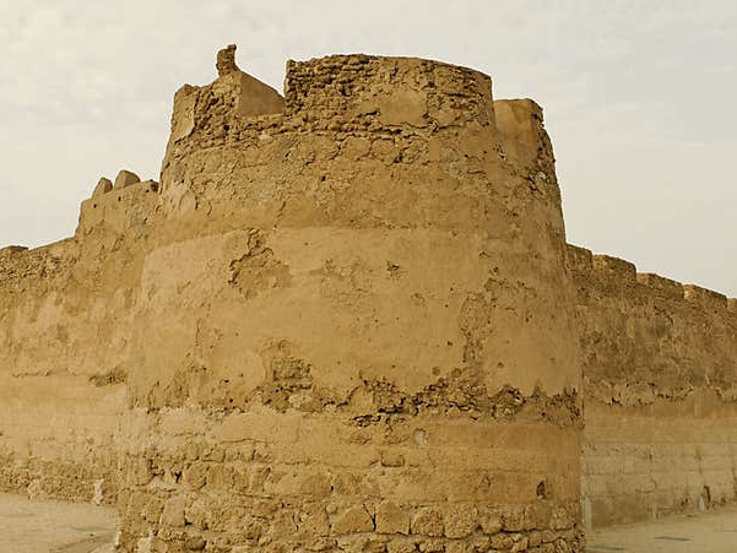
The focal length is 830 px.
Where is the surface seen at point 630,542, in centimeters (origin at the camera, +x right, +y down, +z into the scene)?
(304, 309, 963)

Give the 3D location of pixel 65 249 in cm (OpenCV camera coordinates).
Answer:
(-485, -43, 1319)

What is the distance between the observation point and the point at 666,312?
543 inches

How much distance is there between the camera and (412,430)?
6145mm

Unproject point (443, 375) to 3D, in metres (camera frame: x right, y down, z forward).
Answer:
(0.57, 0.75, 6.30)

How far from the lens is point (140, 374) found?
716 centimetres

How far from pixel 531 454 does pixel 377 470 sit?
4.36ft

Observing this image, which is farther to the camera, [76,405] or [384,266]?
[76,405]

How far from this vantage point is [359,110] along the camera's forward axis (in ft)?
22.2

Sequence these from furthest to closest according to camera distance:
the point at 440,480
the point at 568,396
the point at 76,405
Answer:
the point at 76,405, the point at 568,396, the point at 440,480

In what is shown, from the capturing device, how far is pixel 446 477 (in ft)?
20.1

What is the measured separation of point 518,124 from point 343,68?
1.86 meters

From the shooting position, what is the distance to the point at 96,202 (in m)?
12.6

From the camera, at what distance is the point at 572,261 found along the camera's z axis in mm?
11957

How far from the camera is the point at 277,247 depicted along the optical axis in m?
6.52

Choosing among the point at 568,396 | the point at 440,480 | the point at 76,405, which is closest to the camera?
the point at 440,480

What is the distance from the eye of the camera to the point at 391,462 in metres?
6.08

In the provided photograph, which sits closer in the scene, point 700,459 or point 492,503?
point 492,503

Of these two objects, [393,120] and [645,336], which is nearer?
[393,120]

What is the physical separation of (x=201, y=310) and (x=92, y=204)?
681 cm

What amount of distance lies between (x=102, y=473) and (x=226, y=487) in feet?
19.2

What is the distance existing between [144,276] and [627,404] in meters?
7.91

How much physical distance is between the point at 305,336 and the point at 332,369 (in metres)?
0.33
